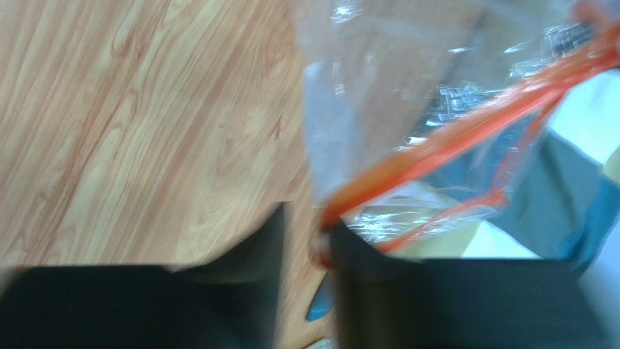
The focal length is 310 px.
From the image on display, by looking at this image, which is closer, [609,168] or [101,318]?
[101,318]

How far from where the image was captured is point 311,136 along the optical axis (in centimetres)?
34.2

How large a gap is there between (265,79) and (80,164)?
0.500 ft

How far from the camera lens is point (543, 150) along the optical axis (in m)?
0.427

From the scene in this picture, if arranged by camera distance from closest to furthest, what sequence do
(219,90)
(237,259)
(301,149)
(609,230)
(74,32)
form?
1. (237,259)
2. (74,32)
3. (219,90)
4. (301,149)
5. (609,230)

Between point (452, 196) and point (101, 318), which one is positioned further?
point (452, 196)

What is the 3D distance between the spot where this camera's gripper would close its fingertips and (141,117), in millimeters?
141

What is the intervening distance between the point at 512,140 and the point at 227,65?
39.8cm

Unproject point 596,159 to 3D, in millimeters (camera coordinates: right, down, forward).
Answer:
(404, -19, 429)

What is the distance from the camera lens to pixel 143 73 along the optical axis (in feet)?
0.669

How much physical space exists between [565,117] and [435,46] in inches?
8.01

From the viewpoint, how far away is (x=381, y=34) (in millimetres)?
356

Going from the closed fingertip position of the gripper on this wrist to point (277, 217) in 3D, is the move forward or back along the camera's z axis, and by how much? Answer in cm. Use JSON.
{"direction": "back", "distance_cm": 2.8}

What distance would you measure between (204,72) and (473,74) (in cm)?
39.3

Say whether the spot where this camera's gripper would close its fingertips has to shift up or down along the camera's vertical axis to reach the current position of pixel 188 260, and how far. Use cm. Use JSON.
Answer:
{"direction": "down", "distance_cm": 6.4}

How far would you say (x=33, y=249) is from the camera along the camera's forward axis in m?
0.199

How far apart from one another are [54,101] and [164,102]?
0.062m

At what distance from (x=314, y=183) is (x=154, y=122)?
0.661ft

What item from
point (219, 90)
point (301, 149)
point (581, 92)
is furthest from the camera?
point (581, 92)

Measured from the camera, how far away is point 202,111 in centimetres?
24.3

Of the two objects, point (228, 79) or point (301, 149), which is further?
point (301, 149)

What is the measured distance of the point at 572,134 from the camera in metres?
0.425

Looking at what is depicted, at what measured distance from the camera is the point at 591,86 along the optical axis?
1.382ft

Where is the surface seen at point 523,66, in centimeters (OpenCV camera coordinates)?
(30.6, -15.1, 43.4)

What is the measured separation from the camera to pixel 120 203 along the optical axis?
22.6 cm

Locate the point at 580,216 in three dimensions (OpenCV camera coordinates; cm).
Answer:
(38.8, 6.1, 43.8)

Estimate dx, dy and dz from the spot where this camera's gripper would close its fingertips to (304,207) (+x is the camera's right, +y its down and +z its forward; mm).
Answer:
(-1, 24, 231)
